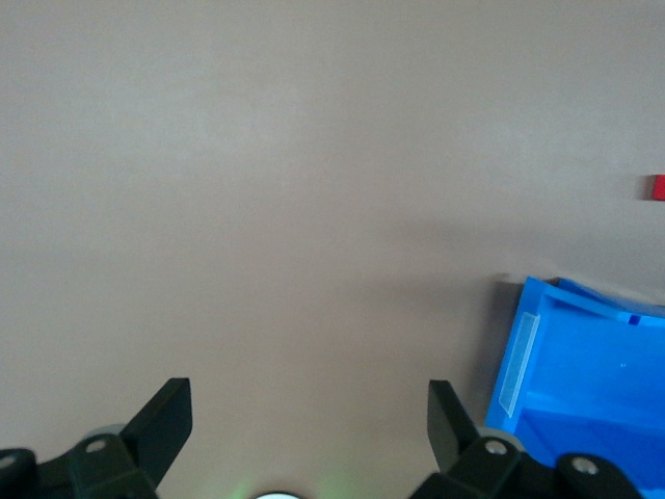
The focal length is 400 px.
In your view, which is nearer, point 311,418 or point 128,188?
point 128,188

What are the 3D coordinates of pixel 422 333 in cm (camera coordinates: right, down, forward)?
(13.3, 12.2, 61.8)

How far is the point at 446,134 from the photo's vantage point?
0.559 metres

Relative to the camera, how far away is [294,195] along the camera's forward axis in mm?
578

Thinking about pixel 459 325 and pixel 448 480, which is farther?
pixel 459 325

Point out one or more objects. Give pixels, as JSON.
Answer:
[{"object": "red cube", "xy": [657, 185]}]

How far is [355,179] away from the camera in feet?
1.877

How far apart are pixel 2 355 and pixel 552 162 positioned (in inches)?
34.82

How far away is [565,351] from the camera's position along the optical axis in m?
0.625

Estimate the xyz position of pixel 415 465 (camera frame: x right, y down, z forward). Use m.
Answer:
(0.132, 0.350, 0.664)

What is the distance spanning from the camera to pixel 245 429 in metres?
0.654

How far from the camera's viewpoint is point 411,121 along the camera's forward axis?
0.555 m

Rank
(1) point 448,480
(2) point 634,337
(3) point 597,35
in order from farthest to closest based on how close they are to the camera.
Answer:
(2) point 634,337
(3) point 597,35
(1) point 448,480

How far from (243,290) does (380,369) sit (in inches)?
9.66

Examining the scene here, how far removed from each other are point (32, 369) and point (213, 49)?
0.568 metres

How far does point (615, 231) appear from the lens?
0.582m

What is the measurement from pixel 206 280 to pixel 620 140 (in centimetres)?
62.7

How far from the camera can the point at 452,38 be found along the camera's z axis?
534mm
